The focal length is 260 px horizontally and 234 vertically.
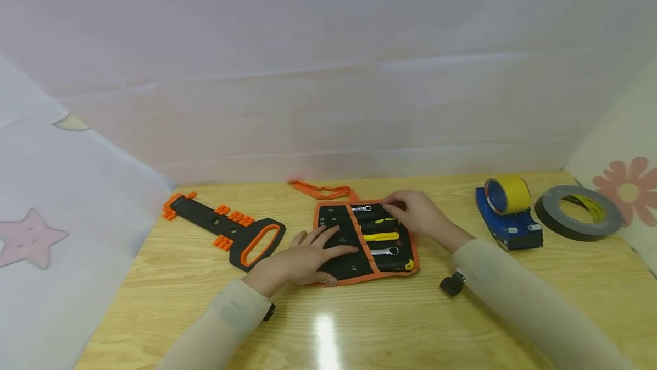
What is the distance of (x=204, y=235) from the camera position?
22.86 inches

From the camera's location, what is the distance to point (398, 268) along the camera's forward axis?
47.1cm

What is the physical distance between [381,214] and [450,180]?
0.20 m

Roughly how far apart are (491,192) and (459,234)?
0.21 metres

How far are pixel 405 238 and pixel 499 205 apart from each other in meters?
0.21

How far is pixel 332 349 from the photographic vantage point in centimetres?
41.7

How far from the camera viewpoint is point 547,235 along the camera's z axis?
1.664 feet

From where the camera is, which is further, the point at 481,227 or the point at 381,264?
the point at 481,227

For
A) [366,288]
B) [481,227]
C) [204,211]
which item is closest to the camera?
[366,288]

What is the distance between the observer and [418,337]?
0.41 metres

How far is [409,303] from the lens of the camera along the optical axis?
45.0 centimetres

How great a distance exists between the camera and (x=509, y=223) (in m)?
0.53

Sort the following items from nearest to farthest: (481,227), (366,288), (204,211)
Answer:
(366,288) → (481,227) → (204,211)

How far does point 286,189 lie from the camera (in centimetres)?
64.5

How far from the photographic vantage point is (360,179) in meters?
0.63

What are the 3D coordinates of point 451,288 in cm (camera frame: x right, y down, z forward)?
(20.3, 18.9, 42.8)

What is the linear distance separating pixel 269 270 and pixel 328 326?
0.16 meters

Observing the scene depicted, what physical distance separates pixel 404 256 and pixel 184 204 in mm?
518

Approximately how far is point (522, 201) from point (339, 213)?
356 mm

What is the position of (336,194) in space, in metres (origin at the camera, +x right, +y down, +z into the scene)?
(0.019, 0.024, 0.609)

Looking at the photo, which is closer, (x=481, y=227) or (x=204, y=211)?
(x=481, y=227)

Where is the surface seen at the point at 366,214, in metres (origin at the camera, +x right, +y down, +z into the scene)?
(0.083, 0.072, 0.569)
